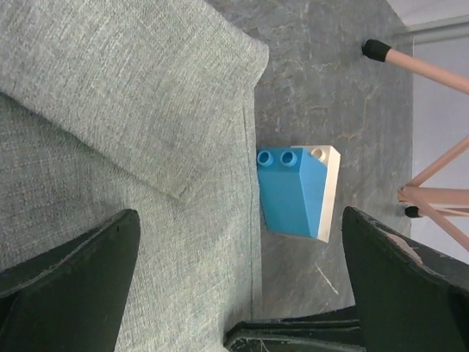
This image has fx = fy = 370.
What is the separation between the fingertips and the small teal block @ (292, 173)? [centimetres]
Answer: 7.7 centimetres.
